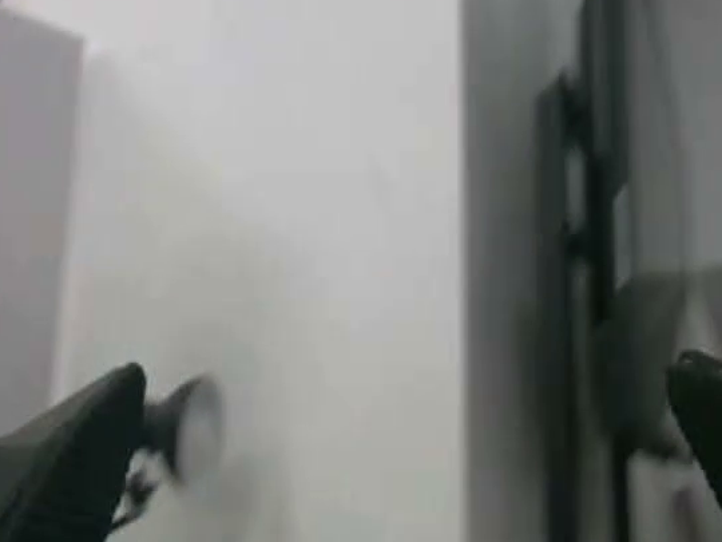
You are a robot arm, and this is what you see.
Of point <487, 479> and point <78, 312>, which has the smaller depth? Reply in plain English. Comparing point <487, 479> with point <78, 312>, the nearer to the camera is point <487, 479>.
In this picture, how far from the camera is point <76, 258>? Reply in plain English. Point <76, 258> is at a depth of 48.6 inches.
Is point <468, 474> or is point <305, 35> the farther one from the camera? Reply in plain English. Given point <468, 474> and point <305, 35>, the farther one from the lens is point <305, 35>.
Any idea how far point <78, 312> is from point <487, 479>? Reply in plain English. The Euclidean distance from point <78, 312> to point <487, 479> measures 31.4 inches.
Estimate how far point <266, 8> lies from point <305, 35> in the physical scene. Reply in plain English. The straight-line distance between point <305, 35> and point <266, 8> is 3.8 inches.
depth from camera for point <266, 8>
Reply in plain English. Along the camera's viewing axis, point <266, 8> is 43.0 inches out.
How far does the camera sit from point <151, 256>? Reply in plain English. The distance from the camera to point <151, 256> is 44.9 inches.
